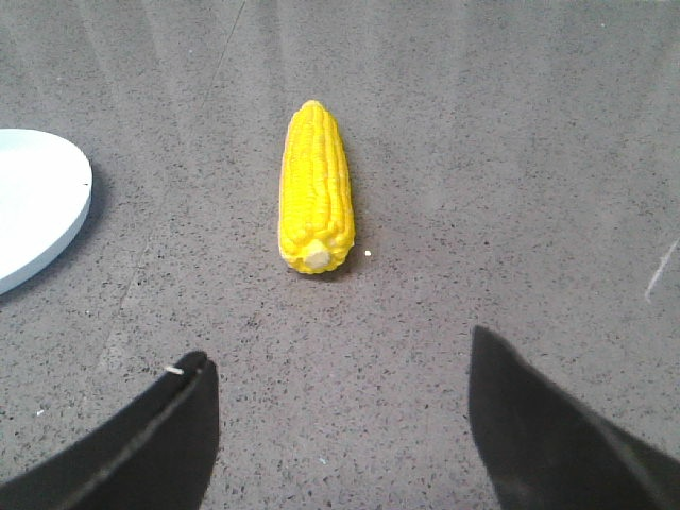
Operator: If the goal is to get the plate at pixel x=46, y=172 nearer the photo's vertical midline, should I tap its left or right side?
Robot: Left
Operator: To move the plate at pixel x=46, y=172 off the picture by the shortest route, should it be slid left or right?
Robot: Left
